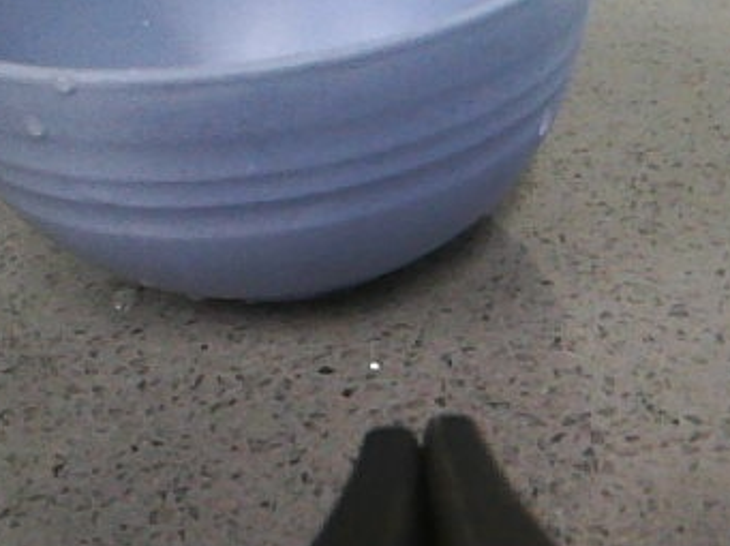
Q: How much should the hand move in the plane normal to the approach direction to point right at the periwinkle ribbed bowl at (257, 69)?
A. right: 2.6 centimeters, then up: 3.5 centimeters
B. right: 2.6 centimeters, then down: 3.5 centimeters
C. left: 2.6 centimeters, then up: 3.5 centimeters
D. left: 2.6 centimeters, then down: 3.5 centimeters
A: C. left: 2.6 centimeters, then up: 3.5 centimeters
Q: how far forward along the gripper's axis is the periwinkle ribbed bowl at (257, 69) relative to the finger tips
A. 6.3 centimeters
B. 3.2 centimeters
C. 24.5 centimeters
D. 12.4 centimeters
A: A. 6.3 centimeters
